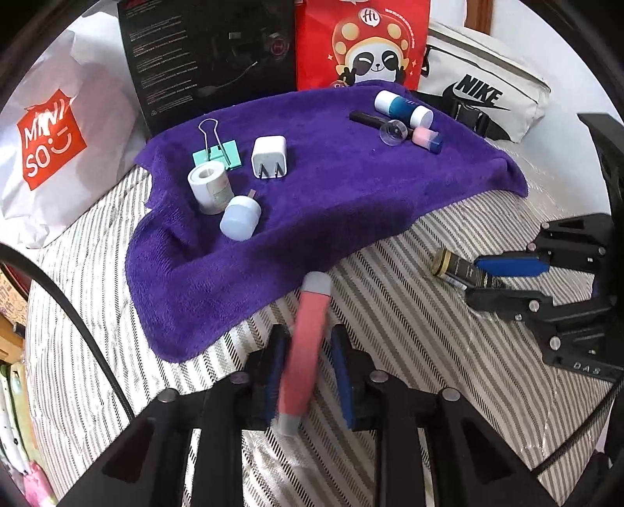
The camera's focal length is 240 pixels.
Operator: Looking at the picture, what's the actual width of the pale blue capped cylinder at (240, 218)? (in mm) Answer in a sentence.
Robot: To grasp the pale blue capped cylinder at (240, 218), the gripper must open about 23 millimetres.
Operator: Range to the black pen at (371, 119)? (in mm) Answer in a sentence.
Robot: Measured from the camera, the black pen at (371, 119) is 236 millimetres away.
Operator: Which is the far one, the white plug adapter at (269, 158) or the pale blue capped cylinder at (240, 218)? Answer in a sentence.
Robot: Of the white plug adapter at (269, 158) and the pale blue capped cylinder at (240, 218), the one sitting further away is the white plug adapter.
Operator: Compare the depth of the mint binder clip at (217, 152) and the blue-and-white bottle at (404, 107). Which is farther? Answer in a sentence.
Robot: From the camera's viewpoint, the farther of the mint binder clip at (217, 152) and the blue-and-white bottle at (404, 107) is the blue-and-white bottle.
